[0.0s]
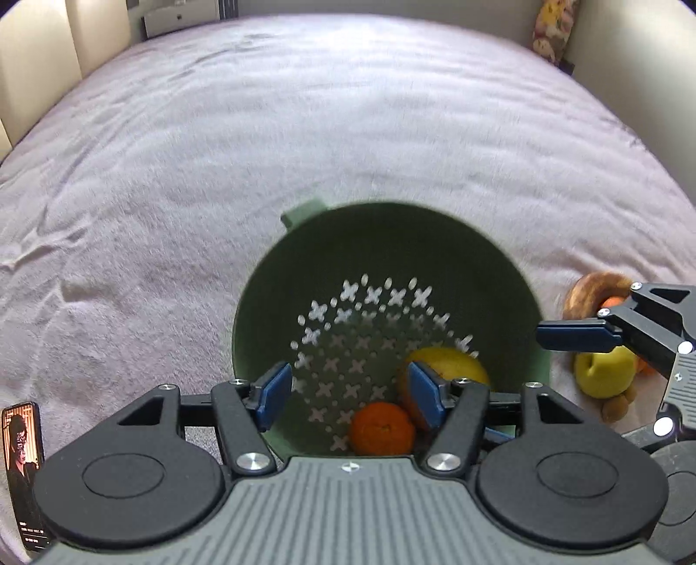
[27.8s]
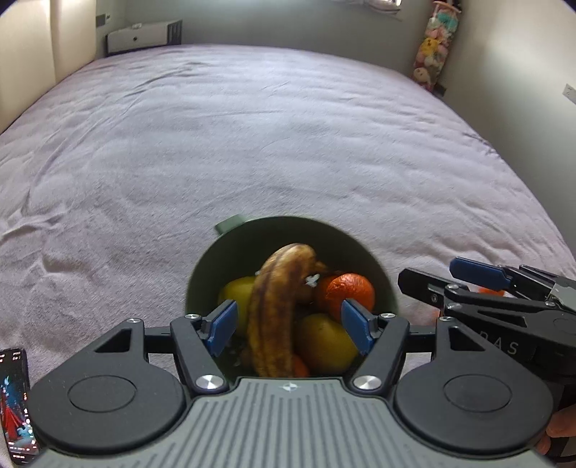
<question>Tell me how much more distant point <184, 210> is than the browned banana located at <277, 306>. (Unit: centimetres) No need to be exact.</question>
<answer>17 centimeters</answer>
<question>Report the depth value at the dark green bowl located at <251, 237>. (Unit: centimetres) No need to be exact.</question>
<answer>28 centimeters</answer>
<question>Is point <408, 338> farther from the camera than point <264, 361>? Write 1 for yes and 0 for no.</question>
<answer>0</answer>
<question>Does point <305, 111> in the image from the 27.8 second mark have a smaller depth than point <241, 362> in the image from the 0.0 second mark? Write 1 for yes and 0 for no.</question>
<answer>0</answer>
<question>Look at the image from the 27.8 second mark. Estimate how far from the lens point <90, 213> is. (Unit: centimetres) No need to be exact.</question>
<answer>34 centimeters</answer>
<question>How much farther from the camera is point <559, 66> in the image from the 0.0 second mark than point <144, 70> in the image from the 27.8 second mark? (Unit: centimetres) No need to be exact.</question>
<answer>79 centimeters</answer>
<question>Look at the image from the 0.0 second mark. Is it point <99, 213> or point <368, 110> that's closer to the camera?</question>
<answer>point <99, 213></answer>
